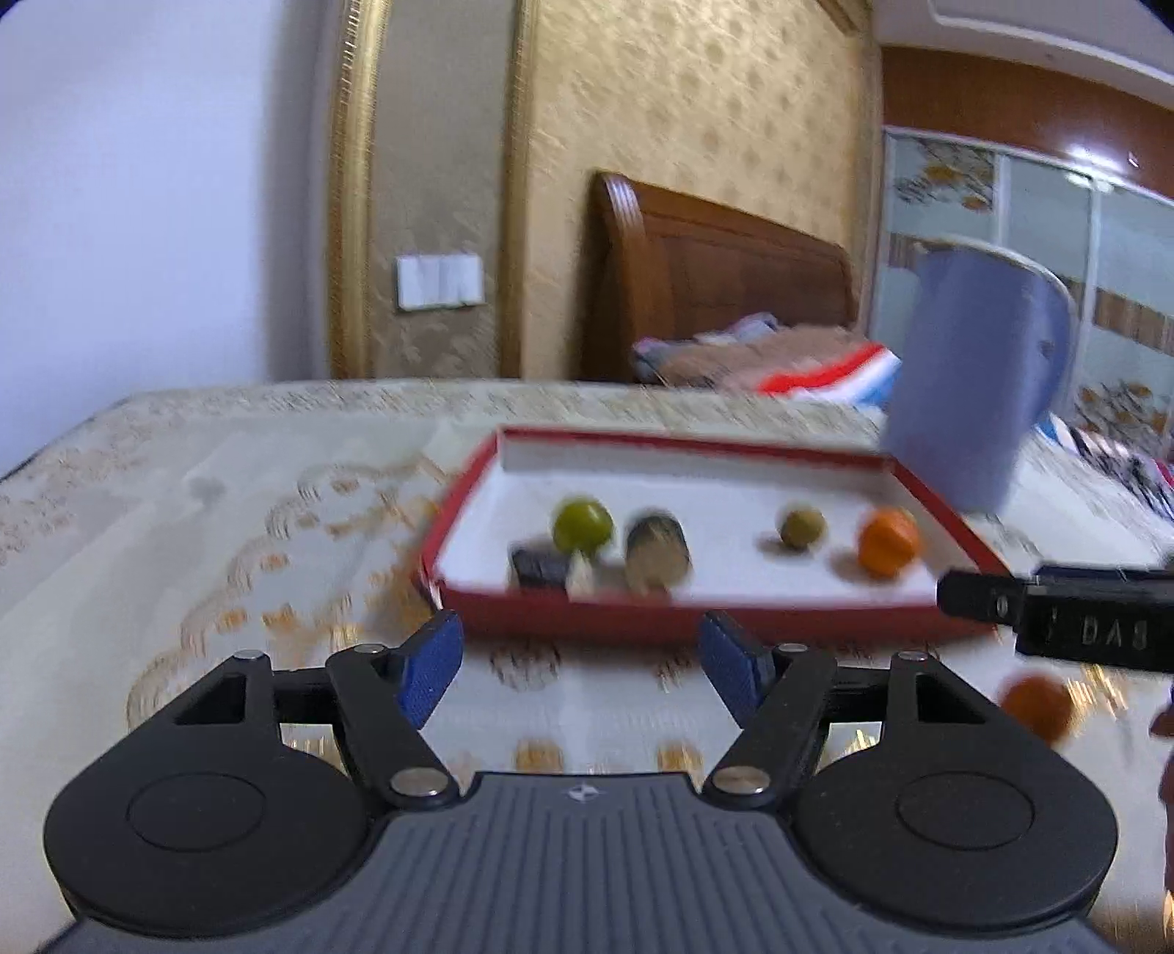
Can you tell me whether the red-rimmed white tray seen at x=660, y=624 or the brown fruit seen at x=801, y=527 is closer to the camera? -> The red-rimmed white tray.
Judging by the image, how wide do you think the green fruit seen at x=582, y=523 is? -> 3.4 centimetres.
Which is at a greater distance from the camera, the green fruit seen at x=582, y=523 or the tall blue kettle seen at x=976, y=382? -> The tall blue kettle.
